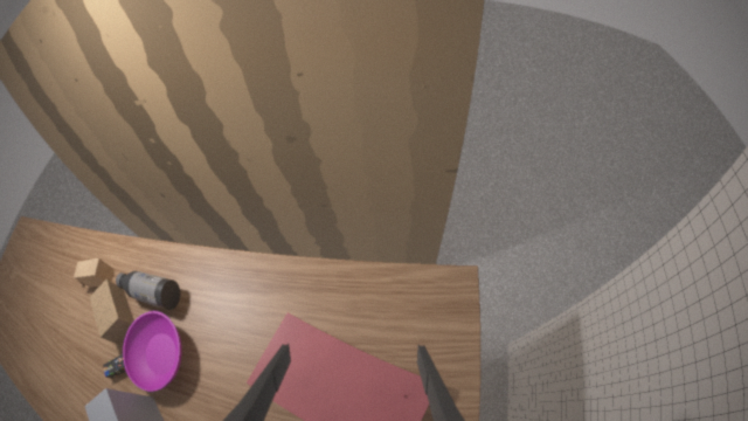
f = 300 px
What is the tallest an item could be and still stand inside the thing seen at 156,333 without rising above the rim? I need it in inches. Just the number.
1.1

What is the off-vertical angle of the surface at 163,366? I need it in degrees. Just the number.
89

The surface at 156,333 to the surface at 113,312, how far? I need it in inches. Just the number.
3.5

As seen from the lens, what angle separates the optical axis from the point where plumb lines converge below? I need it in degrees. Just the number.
35

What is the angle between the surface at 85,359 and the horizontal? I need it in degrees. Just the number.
0

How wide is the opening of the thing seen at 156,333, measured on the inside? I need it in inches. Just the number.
4.9

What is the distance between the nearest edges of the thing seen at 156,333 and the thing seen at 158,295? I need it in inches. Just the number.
0.4

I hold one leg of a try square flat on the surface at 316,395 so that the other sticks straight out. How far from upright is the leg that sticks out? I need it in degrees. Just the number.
0

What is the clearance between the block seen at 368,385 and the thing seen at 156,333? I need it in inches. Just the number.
4.5

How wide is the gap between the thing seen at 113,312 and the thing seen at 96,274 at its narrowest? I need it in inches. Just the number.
1.5

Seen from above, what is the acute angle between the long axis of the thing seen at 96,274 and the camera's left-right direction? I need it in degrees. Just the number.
9

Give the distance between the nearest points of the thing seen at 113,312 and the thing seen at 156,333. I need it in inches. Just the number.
0.8

